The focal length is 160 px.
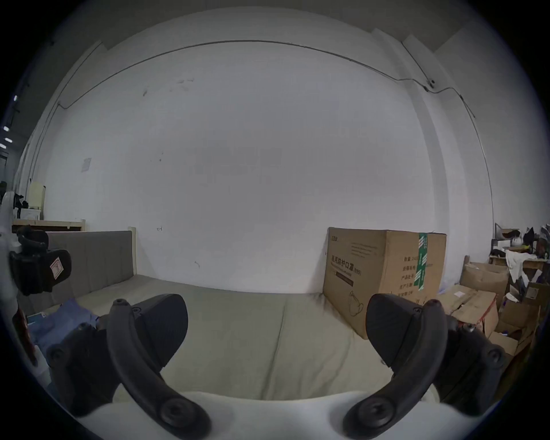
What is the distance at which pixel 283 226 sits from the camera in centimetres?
110.7

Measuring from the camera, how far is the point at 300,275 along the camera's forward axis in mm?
1106

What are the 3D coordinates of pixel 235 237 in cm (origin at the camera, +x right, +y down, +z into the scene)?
(-27.1, 11.3, 107.8)

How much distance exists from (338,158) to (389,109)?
1.011 metres

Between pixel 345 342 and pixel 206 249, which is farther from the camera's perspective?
pixel 206 249

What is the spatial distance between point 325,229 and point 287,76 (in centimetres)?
144.4

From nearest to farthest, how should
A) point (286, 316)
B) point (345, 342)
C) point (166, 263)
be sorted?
point (345, 342) → point (286, 316) → point (166, 263)

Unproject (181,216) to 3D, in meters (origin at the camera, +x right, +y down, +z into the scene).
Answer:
(-0.674, -0.028, 1.049)

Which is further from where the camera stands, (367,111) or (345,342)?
(367,111)

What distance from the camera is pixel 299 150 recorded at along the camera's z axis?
1.124 m

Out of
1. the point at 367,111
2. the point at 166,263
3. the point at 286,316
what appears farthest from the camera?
the point at 367,111

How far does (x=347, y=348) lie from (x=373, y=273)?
336 millimetres

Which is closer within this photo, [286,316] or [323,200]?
[286,316]

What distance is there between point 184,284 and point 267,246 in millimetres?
683

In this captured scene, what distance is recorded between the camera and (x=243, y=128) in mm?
1102

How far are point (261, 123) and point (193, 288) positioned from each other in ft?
4.310

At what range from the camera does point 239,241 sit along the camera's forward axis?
3.542 feet

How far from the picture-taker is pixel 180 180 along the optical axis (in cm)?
105.5

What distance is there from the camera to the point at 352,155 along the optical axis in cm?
114.3

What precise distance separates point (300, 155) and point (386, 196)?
2.582ft

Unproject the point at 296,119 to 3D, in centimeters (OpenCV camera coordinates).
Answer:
(17.0, -80.6, 113.2)

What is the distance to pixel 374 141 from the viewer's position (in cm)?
115.7

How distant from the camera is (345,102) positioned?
3.807ft
